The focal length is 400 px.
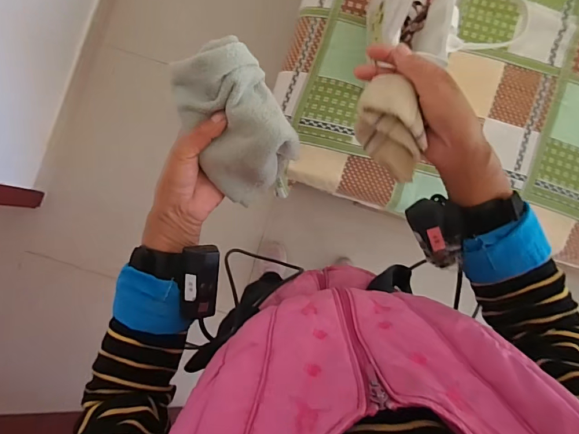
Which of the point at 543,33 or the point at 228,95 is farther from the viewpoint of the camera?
the point at 543,33

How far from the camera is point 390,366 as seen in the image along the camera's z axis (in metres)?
0.256

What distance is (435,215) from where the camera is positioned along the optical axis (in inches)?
15.44

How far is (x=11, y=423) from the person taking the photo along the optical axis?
4.771ft

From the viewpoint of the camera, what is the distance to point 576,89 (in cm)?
96.7

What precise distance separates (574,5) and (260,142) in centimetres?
103.2

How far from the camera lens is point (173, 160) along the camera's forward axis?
0.372 m

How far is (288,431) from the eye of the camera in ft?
0.723

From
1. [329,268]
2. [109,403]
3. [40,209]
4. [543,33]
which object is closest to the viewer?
[109,403]

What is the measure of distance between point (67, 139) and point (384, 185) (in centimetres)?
113.4

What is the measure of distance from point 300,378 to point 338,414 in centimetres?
4.3

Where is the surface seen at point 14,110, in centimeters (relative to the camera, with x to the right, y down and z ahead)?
(-105.0, -40.7, 150.9)

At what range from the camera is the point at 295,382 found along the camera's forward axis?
0.840 ft

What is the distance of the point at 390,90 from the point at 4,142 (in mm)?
1578

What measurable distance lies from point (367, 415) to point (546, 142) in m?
0.973

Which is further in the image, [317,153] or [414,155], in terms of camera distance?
[317,153]

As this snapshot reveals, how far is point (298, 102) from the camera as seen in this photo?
0.945m

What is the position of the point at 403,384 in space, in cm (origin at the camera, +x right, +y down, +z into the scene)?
(6.7, 9.9, 23.6)

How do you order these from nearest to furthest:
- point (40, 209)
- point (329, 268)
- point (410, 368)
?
point (410, 368) < point (329, 268) < point (40, 209)

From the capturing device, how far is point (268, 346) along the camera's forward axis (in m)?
0.298

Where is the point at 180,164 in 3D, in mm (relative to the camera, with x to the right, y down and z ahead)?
(-103, -50, 374)

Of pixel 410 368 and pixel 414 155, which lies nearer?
pixel 410 368

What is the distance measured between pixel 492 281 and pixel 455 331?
0.111 m
